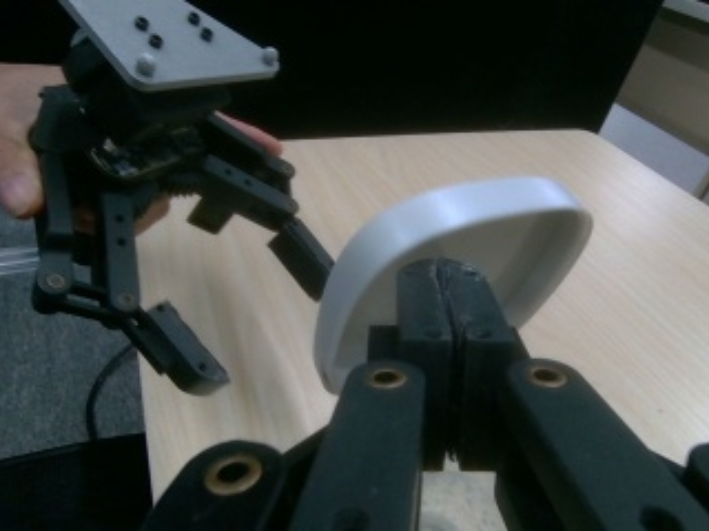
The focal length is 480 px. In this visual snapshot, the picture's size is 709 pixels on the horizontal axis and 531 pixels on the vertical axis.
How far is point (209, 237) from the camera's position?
1.211 feet

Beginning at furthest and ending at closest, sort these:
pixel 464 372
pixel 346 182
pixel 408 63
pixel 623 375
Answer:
pixel 408 63 > pixel 346 182 > pixel 623 375 > pixel 464 372

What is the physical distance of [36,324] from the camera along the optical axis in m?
1.031

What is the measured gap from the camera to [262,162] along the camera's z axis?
0.799 feet

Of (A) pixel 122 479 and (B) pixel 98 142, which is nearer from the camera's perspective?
(B) pixel 98 142

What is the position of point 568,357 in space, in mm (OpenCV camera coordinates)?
(147, 63, 319)

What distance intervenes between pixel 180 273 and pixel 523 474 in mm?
306

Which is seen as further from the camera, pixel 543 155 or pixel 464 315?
pixel 543 155

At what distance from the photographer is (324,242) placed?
383 mm

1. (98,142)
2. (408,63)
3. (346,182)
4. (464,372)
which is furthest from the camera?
(408,63)

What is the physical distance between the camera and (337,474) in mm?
53

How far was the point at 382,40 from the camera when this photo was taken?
697 millimetres

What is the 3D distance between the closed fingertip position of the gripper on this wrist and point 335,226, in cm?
29.3

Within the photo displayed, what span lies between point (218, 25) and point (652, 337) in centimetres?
34.8

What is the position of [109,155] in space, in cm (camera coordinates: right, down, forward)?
(-9.3, -4.2, 19.1)

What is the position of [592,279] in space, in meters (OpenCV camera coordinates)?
(0.200, 0.012, 0.390)

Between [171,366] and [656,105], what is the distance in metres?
2.014

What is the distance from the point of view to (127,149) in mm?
195

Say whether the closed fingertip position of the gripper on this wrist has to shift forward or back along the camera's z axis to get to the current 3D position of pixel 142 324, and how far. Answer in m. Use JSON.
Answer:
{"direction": "forward", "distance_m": 0.073}

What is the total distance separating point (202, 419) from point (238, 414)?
0.058ft

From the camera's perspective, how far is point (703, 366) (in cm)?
32.7

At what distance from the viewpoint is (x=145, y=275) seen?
0.331 m

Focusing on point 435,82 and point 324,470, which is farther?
point 435,82

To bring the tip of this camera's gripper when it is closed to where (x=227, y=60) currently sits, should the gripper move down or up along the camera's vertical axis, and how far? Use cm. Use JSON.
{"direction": "up", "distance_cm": 8.5}

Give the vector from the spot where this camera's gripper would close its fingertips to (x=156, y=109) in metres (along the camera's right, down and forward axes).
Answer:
(-0.090, -0.064, 0.071)

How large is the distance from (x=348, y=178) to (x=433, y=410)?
0.400 metres

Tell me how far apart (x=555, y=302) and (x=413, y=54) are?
51.5 centimetres
